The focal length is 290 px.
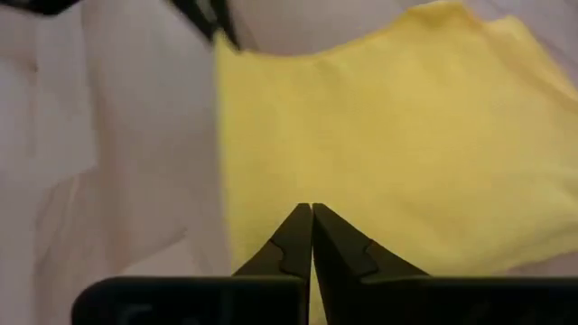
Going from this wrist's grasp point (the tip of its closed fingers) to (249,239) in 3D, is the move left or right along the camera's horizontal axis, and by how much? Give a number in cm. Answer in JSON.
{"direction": "left", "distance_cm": 3.2}

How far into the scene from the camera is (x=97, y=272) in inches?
6.42

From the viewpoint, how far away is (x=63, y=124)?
0.222 meters

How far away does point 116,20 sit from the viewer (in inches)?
10.83

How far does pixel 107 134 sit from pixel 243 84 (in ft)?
0.343

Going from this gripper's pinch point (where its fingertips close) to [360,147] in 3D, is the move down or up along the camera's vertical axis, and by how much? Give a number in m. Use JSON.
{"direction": "up", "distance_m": 0.028}

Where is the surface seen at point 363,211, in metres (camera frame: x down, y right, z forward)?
(0.025, 0.039, 0.155)

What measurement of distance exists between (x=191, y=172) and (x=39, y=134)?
13.6 cm

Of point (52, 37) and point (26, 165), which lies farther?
point (52, 37)

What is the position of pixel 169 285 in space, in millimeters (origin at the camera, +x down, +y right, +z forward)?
(14, -14, 35)

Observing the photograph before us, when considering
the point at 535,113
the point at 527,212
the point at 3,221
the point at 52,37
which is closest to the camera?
the point at 527,212

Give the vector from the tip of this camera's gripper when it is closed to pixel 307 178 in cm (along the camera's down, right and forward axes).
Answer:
(-1.0, -0.1, 5.9)

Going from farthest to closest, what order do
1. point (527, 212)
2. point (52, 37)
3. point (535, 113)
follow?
point (52, 37) > point (535, 113) > point (527, 212)

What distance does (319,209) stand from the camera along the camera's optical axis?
100 mm

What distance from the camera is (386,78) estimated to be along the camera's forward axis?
192 millimetres

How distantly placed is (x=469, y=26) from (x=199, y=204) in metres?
0.218

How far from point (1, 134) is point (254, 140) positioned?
0.207 meters

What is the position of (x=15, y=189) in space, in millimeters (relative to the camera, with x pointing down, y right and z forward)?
(17, -188, 200)

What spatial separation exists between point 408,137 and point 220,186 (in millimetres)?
114

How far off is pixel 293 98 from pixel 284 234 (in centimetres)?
13.3

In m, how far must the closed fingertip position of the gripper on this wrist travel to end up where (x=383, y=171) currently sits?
0.069

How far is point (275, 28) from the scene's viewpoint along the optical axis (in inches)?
9.26

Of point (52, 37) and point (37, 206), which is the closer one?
point (37, 206)

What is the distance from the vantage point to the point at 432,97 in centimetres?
18.0

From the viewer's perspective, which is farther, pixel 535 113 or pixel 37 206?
pixel 37 206

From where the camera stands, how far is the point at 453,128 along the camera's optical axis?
169mm

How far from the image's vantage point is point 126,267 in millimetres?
162
